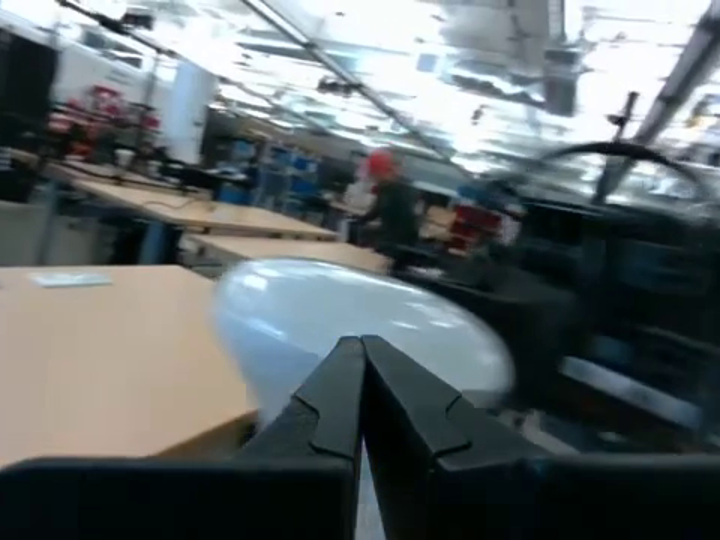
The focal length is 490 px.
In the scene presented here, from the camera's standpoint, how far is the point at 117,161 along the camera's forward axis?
3340mm

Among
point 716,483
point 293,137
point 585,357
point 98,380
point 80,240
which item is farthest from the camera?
point 293,137

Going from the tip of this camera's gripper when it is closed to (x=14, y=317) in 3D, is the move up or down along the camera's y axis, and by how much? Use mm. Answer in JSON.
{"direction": "down", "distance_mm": 65}

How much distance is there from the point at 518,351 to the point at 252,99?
523.3 cm

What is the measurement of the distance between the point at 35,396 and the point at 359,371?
2.298ft

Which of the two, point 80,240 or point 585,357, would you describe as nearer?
point 585,357

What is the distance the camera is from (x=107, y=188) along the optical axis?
258.2 centimetres

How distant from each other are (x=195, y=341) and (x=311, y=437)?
0.97 m

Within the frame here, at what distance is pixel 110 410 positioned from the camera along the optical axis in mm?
637

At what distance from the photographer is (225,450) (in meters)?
0.69

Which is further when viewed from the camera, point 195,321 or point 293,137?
point 293,137

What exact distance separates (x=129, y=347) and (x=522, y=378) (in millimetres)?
792

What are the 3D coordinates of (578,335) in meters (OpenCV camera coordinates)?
(0.098, 0.030, 0.227)

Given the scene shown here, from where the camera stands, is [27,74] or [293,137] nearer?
[27,74]

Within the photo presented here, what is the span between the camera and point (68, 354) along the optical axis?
748 millimetres

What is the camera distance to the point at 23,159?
10.009ft

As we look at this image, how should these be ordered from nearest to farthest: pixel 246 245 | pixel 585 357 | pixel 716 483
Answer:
pixel 716 483 → pixel 585 357 → pixel 246 245

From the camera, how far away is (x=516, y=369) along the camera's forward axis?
219 millimetres

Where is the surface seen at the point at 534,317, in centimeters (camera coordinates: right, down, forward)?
(7.6, 2.1, 22.0)

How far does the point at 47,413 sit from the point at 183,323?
1.492 ft

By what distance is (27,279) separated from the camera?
1007 millimetres

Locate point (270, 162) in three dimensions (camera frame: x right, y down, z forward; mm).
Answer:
(-904, -1077, 4840)

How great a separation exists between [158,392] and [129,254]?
252.7cm

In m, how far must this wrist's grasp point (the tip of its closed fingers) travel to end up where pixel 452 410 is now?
0.04

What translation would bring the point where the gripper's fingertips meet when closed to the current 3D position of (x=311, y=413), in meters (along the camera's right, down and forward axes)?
(-0.008, 0.000, -0.042)

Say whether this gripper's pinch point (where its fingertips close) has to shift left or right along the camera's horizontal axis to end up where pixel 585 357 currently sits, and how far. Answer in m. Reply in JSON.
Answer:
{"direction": "right", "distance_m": 0.099}

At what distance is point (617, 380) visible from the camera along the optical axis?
219 millimetres
